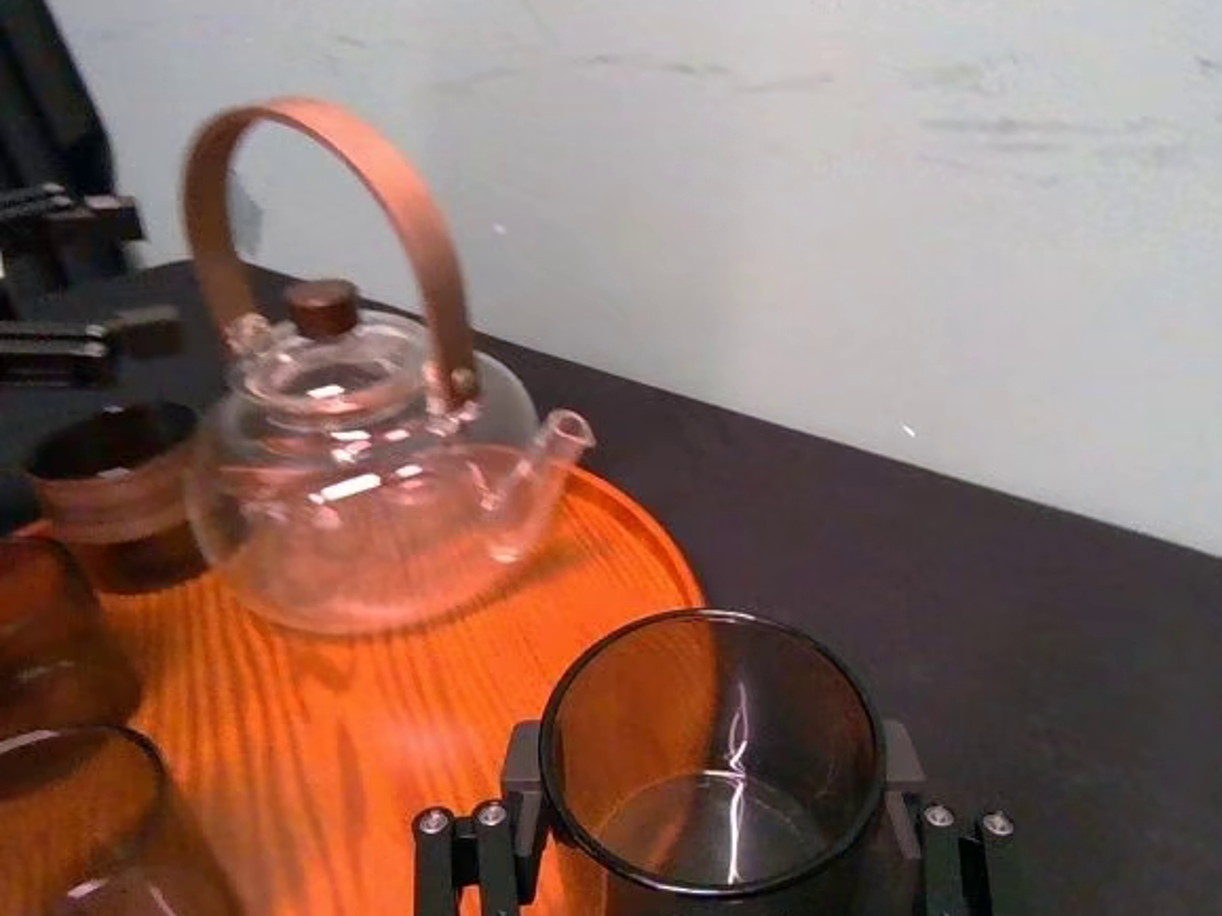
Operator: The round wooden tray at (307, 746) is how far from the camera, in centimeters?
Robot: Maybe 28.5 centimeters.
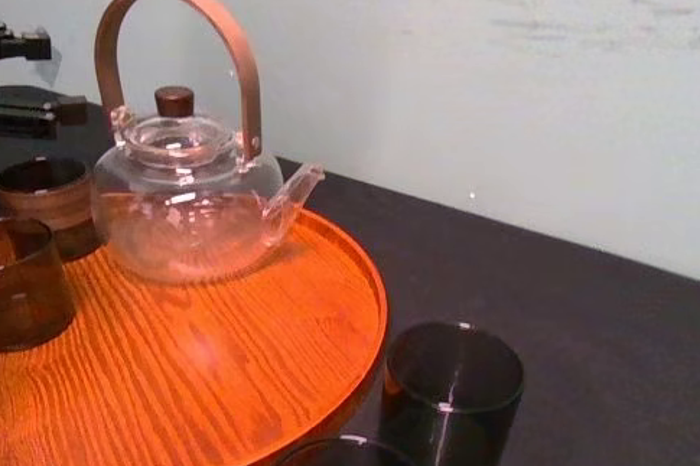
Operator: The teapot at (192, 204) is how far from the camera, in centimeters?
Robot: Maybe 38.5 centimeters.
